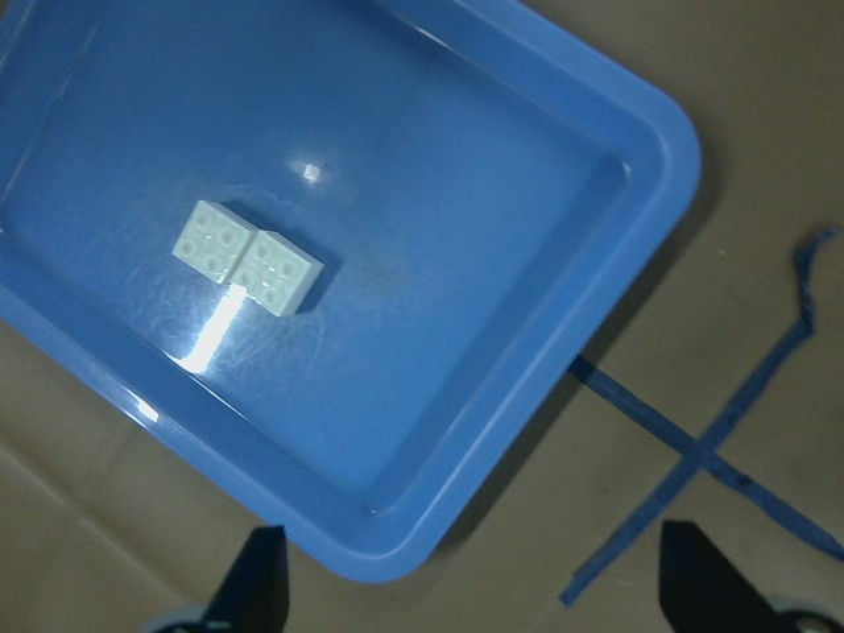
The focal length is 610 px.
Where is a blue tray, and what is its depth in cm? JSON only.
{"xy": [482, 178], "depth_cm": 30.1}
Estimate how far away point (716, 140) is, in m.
0.28
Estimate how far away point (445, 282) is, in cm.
30.8
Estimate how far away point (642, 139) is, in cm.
26.4
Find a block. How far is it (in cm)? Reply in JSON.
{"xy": [215, 238], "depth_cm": 30.8}
